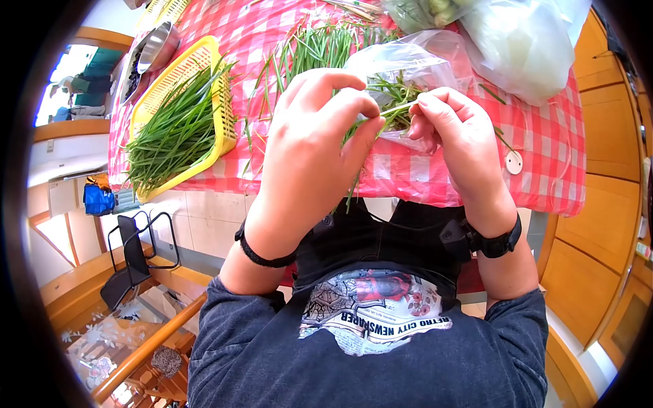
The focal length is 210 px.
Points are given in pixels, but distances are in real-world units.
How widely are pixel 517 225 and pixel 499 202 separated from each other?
6.0cm

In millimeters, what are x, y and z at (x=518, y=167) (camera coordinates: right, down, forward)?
(292, -60, 266)

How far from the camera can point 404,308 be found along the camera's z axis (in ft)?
0.924

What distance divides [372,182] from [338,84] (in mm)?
174

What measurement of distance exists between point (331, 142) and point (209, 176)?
1.061 feet

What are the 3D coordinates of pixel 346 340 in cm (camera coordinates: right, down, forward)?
(-0.2, 16.6, 21.2)

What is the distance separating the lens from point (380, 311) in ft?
0.887

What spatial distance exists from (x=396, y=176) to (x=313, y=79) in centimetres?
20.2

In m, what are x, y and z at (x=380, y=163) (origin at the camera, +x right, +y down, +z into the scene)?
(0.048, -0.058, 0.298)

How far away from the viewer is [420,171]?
0.296 metres

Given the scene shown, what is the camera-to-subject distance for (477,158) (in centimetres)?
15.4

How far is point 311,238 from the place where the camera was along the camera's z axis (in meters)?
0.485

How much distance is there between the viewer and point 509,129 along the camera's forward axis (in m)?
0.258

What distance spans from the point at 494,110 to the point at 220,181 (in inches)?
19.87

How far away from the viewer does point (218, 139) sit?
0.785 feet

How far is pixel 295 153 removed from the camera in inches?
5.40

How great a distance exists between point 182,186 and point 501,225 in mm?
589

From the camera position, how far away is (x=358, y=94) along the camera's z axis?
0.454 ft
